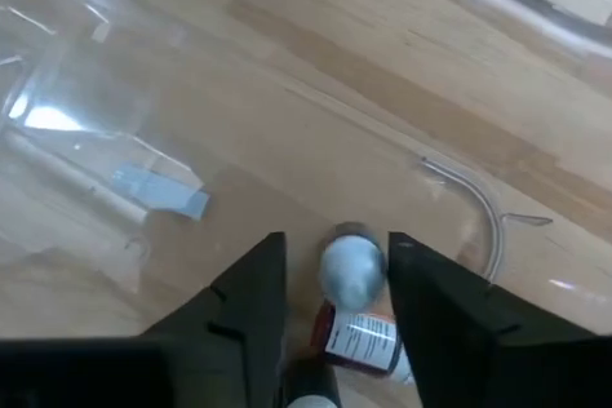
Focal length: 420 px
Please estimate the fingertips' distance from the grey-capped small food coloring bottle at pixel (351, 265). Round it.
I'd put it at 2 cm.

